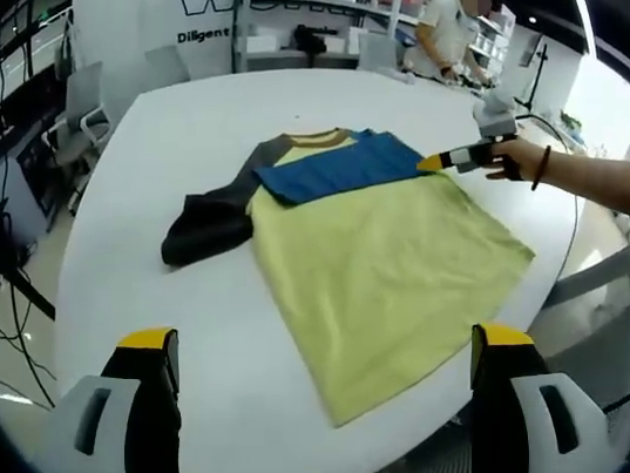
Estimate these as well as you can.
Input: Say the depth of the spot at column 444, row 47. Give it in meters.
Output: It's 1.090 m away.
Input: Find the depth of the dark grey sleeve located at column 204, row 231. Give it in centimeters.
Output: About 25.8 cm from the camera.
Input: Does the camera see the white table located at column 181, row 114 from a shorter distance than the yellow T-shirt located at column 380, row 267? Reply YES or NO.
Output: NO.
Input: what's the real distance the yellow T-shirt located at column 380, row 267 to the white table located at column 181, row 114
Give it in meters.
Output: Around 0.610 m.
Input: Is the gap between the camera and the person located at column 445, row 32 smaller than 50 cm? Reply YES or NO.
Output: NO.
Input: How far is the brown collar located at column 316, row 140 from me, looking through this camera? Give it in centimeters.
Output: That's 44.5 cm.
